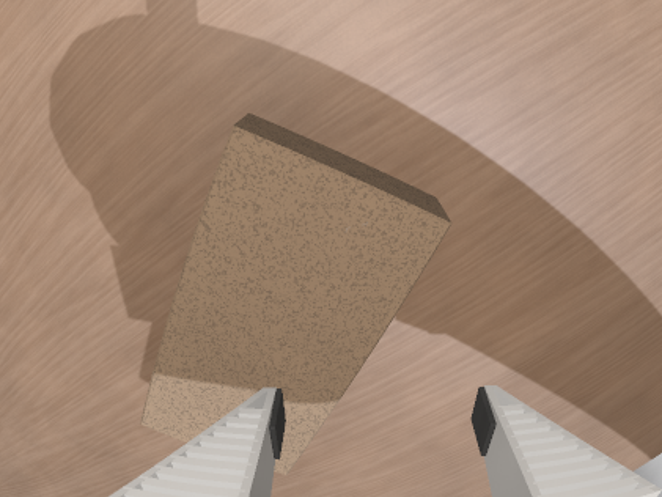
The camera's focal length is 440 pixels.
Input: Is it the case that point (478, 332) lies farther from the camera than point (299, 51)?
Output: Yep
Input: Is it the case that the box seen at (286, 283) lies farther from the camera than point (433, 412)?
Output: Nope
Input: Is it the case that point (109, 427) lies farther from the camera than point (637, 80)?
Output: Yep
Input: Depth reading at point (91, 216), in cm?
Output: 14.4
Input: Where along the depth axis is point (529, 220), counting from the camera, in cm?
Output: 14.3
Input: Let me check the distance from point (299, 51) to the box seen at (286, 283). (in cm)
Output: 6.8
